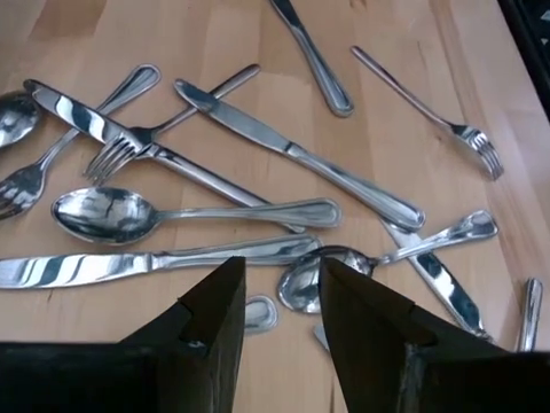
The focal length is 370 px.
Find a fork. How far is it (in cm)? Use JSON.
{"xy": [471, 139], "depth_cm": 30.7}
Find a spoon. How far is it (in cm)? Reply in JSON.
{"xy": [108, 216], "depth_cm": 21.9}
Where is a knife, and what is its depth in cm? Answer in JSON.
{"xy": [400, 212], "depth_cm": 26.7}
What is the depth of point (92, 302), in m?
0.212
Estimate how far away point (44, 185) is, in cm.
23.9
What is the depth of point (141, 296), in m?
0.217
